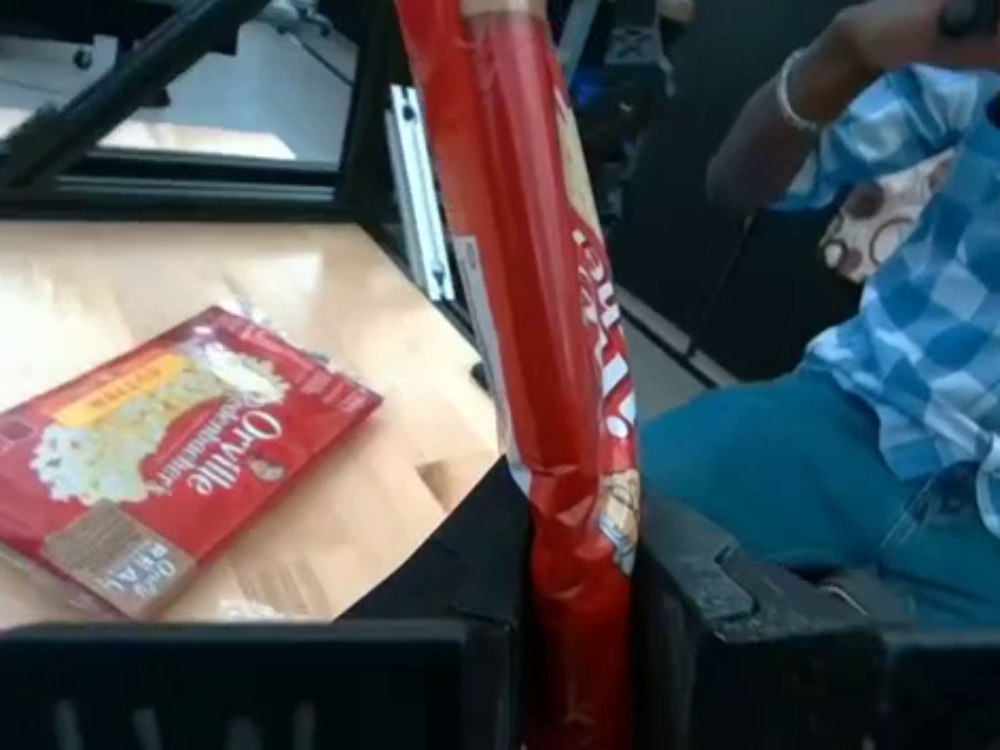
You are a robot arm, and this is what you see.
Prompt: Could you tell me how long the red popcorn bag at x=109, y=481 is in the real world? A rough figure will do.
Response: Approximately 16 cm.

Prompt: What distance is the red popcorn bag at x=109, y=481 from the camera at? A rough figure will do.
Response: Approximately 24 cm.

